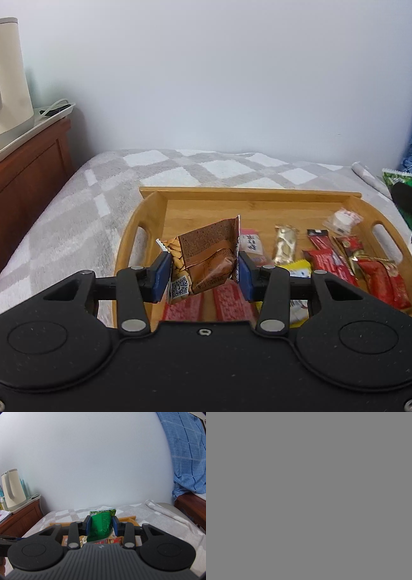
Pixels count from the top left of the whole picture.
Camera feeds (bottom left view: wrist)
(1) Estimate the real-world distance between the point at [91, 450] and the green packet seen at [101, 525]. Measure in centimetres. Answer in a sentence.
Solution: The actual distance between the point at [91, 450] and the green packet seen at [101, 525] is close to 49.4 cm.
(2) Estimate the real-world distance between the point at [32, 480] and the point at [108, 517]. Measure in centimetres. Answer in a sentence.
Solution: The actual distance between the point at [32, 480] and the point at [108, 517] is close to 77.0 cm.
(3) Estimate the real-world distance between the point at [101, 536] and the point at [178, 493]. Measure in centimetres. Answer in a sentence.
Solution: The actual distance between the point at [101, 536] and the point at [178, 493] is close to 56.3 cm.
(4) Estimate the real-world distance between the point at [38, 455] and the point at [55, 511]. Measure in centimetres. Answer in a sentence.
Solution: The actual distance between the point at [38, 455] and the point at [55, 511] is close to 43.9 cm.
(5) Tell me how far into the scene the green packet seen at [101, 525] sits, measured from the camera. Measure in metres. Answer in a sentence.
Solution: Looking through the camera, the green packet seen at [101, 525] is about 0.128 m away.
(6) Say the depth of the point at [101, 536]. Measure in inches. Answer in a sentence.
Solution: In this image, the depth of the point at [101, 536] is roughly 4.9 in.
